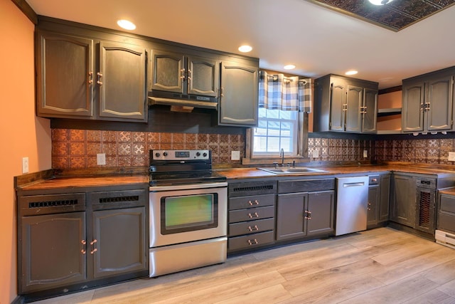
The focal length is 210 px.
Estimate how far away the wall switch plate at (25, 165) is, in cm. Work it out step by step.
Edges: (25, 157), (25, 173)
Actual size: about 12.9 cm
Size in pixels = 173 - 157 = 16 px
Depth = focal length * actual size / size in pixels = 210 * 12.9 / 16 = 169.3 cm
